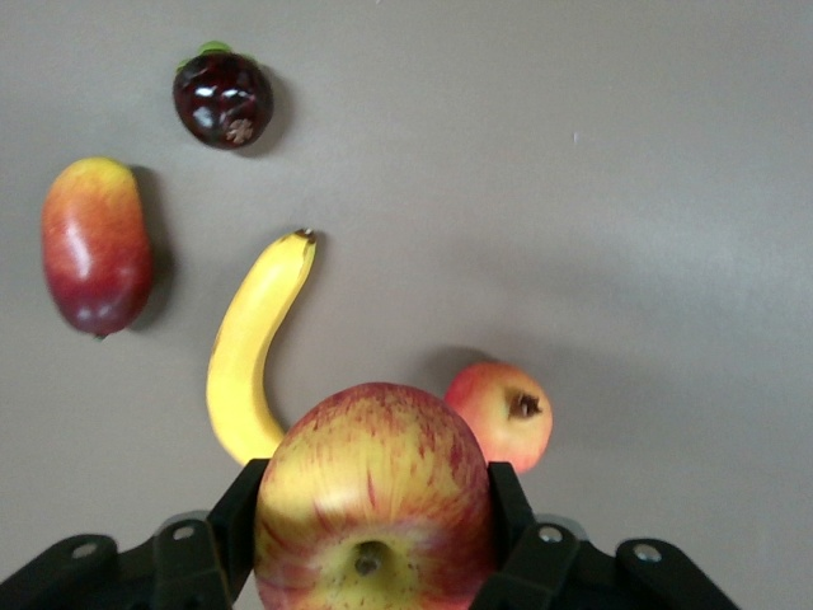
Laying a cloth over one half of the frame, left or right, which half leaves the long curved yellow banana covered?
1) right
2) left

2

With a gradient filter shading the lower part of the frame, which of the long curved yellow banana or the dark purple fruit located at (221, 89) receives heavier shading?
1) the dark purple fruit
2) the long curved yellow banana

2

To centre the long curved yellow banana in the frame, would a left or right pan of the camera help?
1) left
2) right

1

